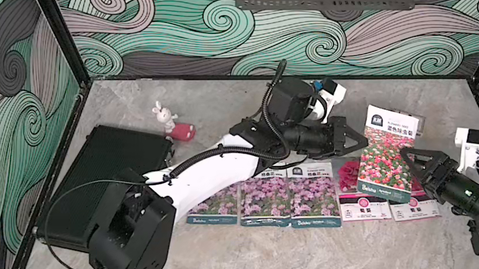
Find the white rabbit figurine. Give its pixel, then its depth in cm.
(164, 114), 104.7 cm
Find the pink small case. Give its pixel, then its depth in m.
(181, 131), 1.102 m
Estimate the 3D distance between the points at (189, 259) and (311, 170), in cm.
35.0
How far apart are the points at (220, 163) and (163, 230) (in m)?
0.131
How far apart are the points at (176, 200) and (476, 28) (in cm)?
100.6
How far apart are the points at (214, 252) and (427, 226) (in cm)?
47.7
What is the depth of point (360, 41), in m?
1.186
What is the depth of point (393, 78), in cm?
126.1
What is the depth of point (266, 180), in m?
1.006
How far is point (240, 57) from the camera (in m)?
1.222
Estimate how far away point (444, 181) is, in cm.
73.3
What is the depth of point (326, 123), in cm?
75.5
